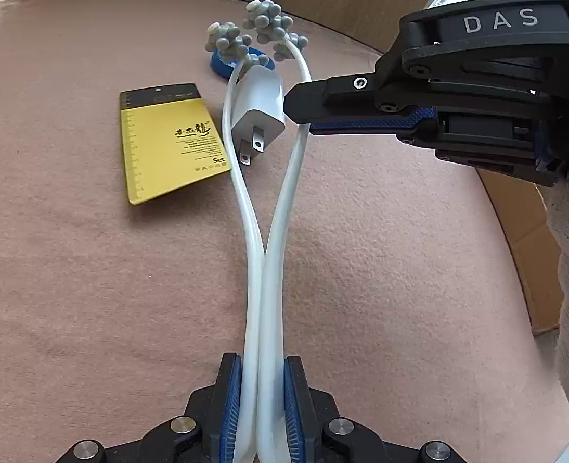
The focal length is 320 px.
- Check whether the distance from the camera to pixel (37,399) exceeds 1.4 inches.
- yes
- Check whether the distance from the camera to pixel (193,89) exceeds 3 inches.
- yes
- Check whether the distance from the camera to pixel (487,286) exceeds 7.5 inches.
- yes
